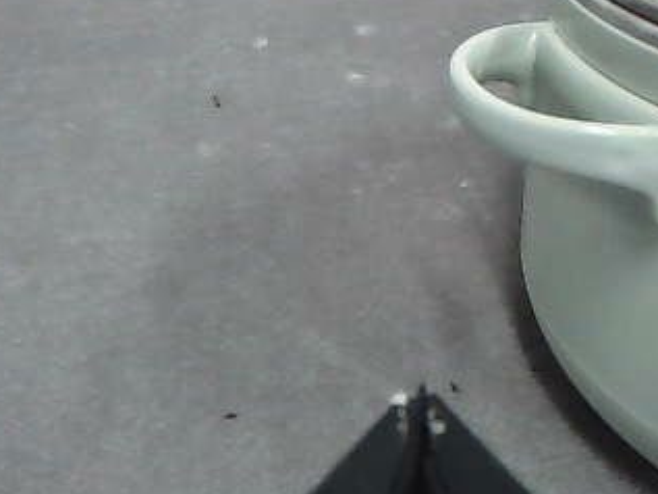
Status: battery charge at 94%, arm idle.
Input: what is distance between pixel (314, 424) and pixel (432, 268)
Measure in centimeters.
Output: around 9.1 cm
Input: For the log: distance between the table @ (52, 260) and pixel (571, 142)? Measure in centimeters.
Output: around 25.7 cm
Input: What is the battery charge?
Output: The battery charge is 94%.
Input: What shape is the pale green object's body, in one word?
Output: Round
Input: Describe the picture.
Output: A pale green pot-like object with a looped handle sits at the right on a speckled grey surface, with the dark tip of a gripper at the bottom.
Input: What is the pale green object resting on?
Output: On a grey surface
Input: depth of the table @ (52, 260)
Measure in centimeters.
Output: around 40.0 cm
